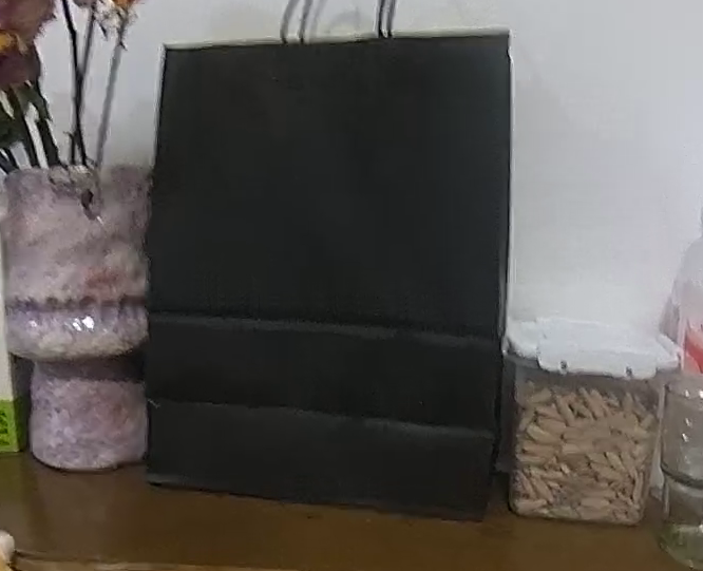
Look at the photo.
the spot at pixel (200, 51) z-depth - 21.7 inches
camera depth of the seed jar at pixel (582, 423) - 19.8 inches
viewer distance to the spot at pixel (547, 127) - 23.5 inches
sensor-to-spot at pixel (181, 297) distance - 22.1 inches
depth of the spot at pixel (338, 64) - 20.6 inches
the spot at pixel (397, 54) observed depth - 20.0 inches
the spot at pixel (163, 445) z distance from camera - 22.4 inches
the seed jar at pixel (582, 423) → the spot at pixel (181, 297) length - 11.6 inches
